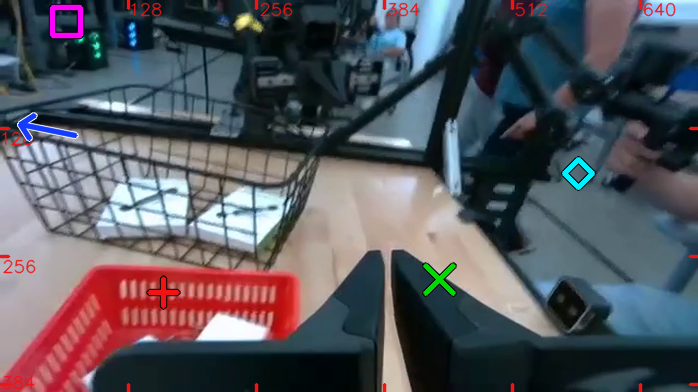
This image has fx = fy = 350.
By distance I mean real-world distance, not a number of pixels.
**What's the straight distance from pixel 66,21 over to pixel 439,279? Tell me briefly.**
Just about 5.573 m.

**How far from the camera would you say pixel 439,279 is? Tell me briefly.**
0.083 m from the camera.

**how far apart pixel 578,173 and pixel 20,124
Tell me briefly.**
roughly 4.632 m

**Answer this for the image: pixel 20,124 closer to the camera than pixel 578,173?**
yes

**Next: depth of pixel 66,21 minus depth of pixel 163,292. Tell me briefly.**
Looks like 3.769 m.

